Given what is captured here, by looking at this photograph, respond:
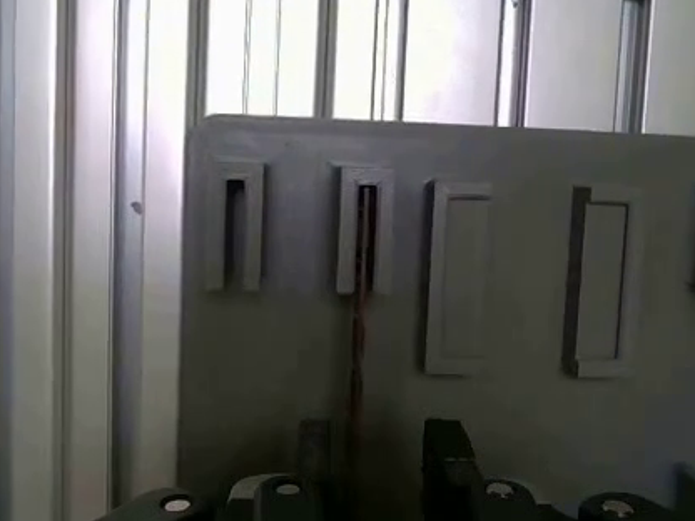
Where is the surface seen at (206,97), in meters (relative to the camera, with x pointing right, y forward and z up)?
(-0.043, 0.201, 0.050)

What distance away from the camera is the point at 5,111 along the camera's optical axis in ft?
0.65

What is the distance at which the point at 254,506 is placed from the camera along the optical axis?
111 millimetres

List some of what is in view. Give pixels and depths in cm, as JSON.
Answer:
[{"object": "ram", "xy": [358, 318], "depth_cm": 19.9}]

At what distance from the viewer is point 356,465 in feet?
0.67

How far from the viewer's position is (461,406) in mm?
210

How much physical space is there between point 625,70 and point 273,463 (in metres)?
0.17

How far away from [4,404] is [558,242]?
0.18 m

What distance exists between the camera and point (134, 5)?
7.75 inches

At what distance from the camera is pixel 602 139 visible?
0.670ft

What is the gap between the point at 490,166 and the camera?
201 mm

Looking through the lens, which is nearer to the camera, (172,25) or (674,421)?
(172,25)

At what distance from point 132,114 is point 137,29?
0.03 metres

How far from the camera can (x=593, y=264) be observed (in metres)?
0.20

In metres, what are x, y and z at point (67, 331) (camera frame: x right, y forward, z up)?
(-0.088, 0.204, -0.022)

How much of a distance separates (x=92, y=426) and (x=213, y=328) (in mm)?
52

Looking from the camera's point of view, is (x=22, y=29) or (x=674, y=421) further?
(x=674, y=421)
